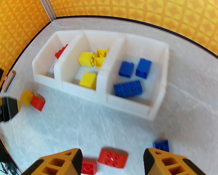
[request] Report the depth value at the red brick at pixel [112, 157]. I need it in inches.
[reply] 8.3 in
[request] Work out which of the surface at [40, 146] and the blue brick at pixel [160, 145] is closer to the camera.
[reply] the blue brick at pixel [160, 145]
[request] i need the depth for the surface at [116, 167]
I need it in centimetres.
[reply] 20.1 cm
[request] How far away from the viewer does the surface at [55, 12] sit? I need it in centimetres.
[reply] 52.1 cm
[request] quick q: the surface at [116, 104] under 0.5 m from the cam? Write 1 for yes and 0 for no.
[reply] 1
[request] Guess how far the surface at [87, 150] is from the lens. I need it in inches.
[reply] 9.4 in
